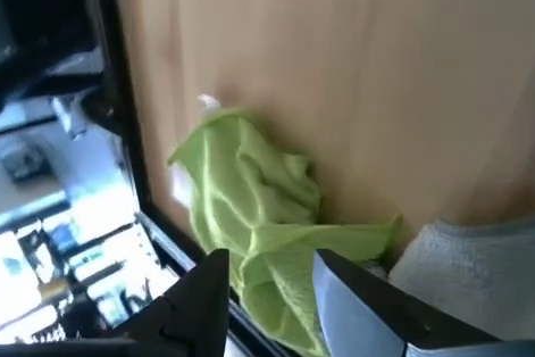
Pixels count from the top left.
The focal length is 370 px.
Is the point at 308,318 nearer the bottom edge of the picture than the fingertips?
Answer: yes
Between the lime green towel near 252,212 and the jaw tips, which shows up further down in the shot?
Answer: the jaw tips
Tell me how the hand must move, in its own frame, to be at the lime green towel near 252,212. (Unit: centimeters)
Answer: left: 0.5, down: 2.9 and forward: 12.0
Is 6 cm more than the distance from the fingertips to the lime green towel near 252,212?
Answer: no
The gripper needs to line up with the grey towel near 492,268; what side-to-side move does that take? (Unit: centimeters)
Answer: right: 9.0
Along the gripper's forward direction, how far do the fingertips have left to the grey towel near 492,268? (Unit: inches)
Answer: 1.3
